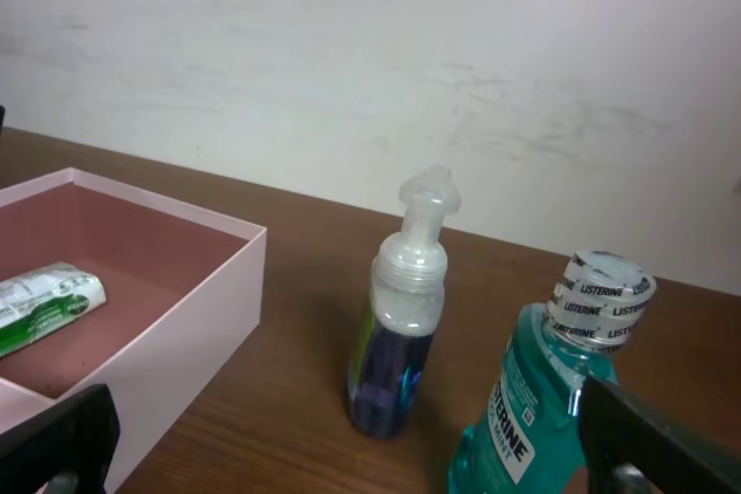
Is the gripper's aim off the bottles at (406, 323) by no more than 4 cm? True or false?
false
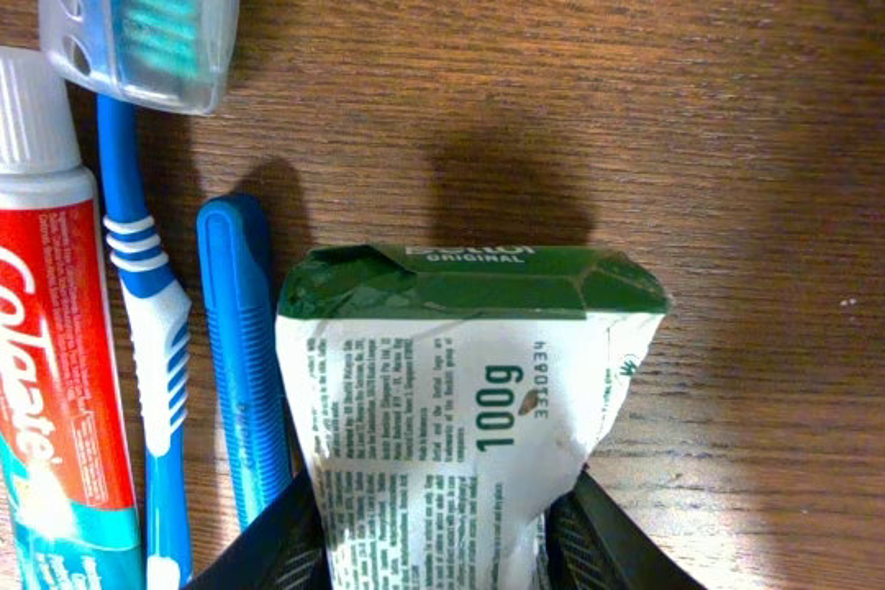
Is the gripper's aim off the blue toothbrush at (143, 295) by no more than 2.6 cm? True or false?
false
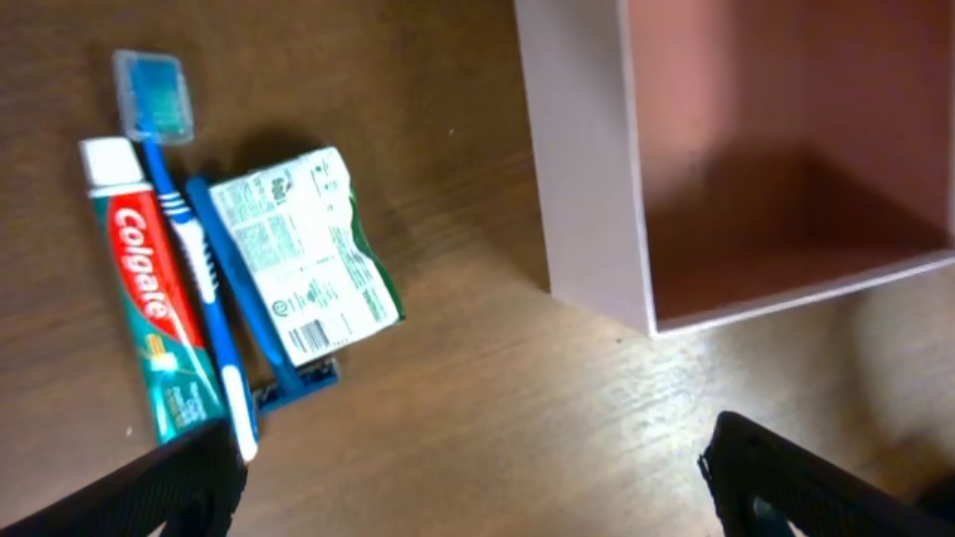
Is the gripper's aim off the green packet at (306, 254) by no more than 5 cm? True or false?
false
